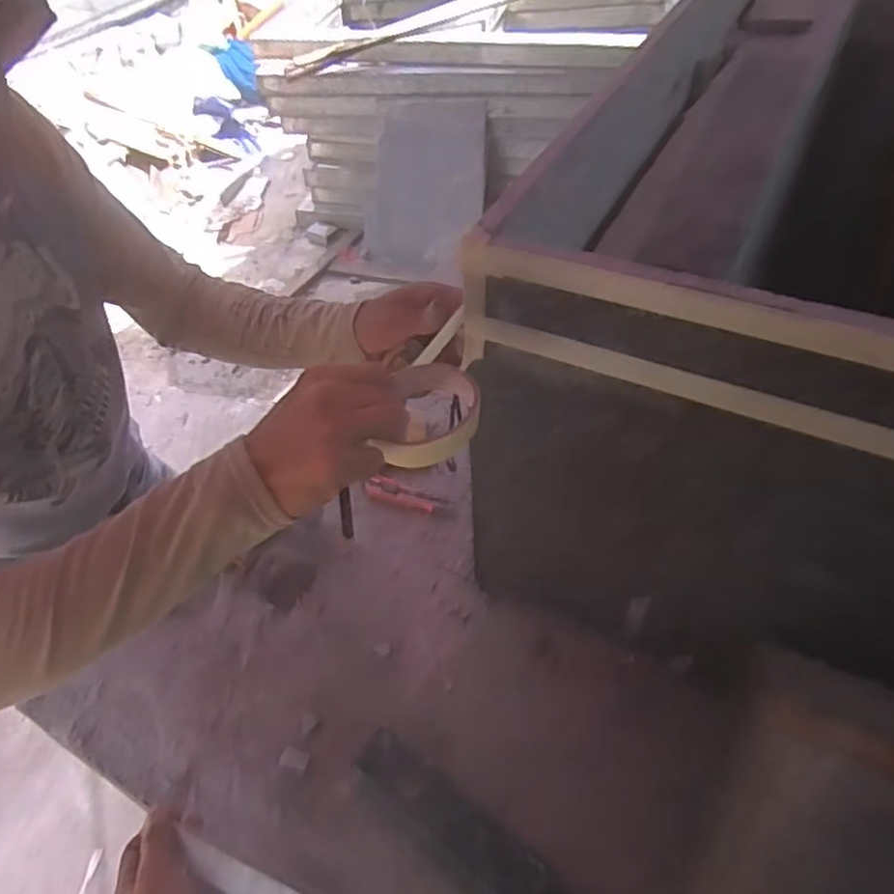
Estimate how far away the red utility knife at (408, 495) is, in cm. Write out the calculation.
Edges: (364, 483), (453, 510)
Physical size across the view ≈ 13.2 cm
Apparent size = √((453 − 364)² + (510 − 483)²) = 93 px
Focal length ≈ 670 px
Distance = focal length × physical size ÷ apparent size = 670 × 13.2 ÷ 93 = 95.1 cm
